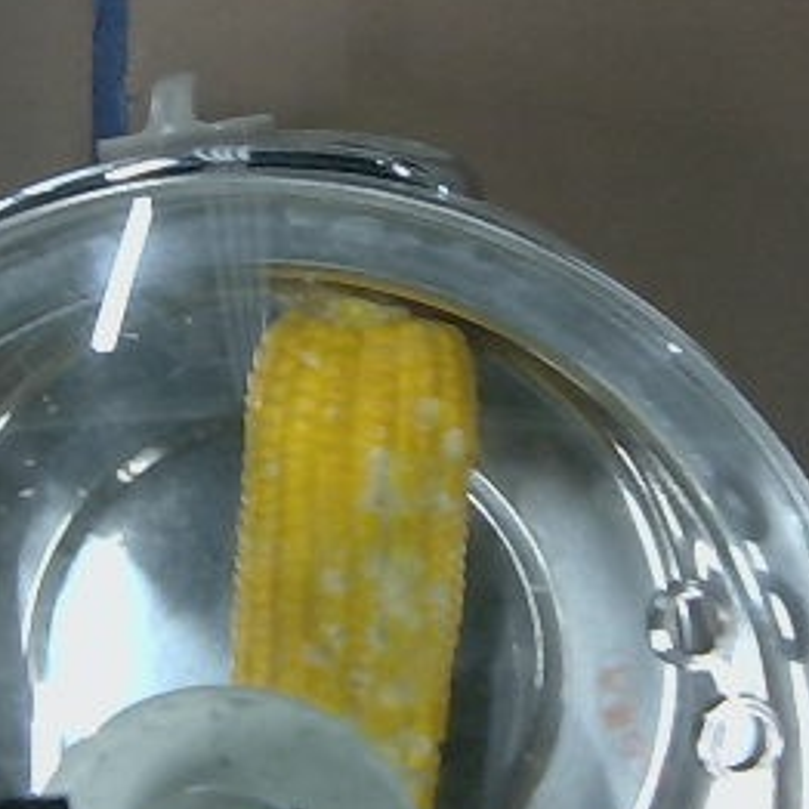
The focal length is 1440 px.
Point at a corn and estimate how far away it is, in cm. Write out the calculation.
Pixel: (365, 393)
Endpoints: (238, 544), (460, 562)
Span in the image = √((460 - 238)² + (562 - 544)²) = 223 px
Real span ≈ 4.8 cm
Depth = focal length × real span / span in the image = 1440 × 4.8 / 223 = 31.0 cm
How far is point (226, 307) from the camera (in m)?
0.320
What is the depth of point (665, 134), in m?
0.391
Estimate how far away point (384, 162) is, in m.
0.272
